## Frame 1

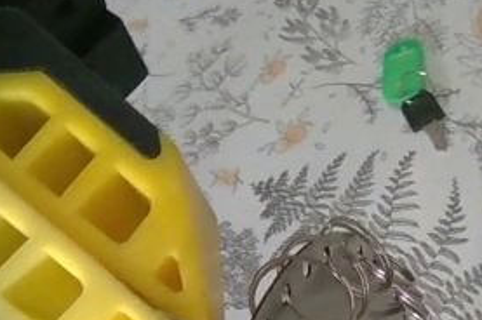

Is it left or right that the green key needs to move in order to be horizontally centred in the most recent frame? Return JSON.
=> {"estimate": "left"}
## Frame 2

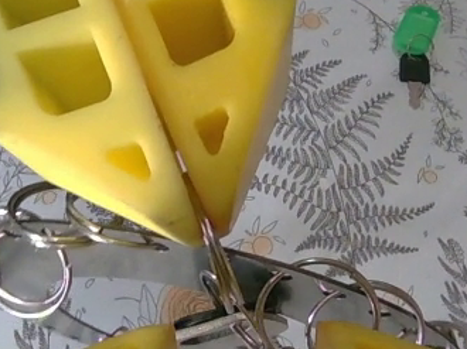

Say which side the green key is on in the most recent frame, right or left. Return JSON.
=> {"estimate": "right"}
